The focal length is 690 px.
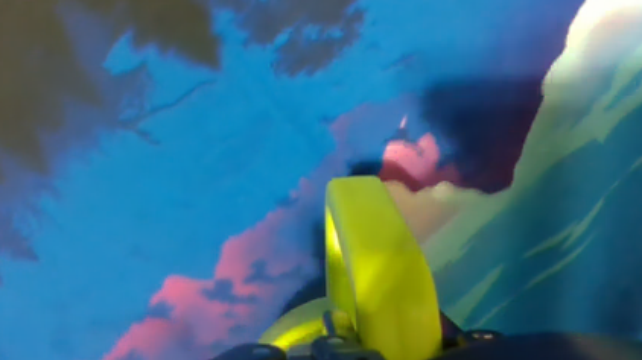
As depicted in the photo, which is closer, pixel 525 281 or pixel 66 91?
pixel 66 91

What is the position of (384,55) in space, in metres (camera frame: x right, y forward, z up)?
(0.033, 0.364, 0.066)

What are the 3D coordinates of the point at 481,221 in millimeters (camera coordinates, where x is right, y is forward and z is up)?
(87, 383, -22)

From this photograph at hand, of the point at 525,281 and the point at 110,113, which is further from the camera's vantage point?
the point at 525,281

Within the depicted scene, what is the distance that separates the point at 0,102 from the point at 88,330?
0.133m

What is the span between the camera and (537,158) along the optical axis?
379 mm

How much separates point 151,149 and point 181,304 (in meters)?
0.088

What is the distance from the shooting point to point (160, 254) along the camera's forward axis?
373 mm

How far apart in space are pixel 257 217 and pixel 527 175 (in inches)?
5.78

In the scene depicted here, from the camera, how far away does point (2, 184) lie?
360mm

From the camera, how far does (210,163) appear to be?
1.204ft

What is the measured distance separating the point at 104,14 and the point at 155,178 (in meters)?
0.090

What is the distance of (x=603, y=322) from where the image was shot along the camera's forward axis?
0.400 m

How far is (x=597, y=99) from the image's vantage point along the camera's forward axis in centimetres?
37.5

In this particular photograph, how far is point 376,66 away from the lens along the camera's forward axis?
0.364 m

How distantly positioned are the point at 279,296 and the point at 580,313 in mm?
168

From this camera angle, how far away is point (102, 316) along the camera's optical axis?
0.376m

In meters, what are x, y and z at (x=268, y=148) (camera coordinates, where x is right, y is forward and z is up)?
(-0.028, 0.368, 0.017)

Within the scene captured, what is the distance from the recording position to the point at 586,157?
0.381 m

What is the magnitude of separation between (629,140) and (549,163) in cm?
4.3
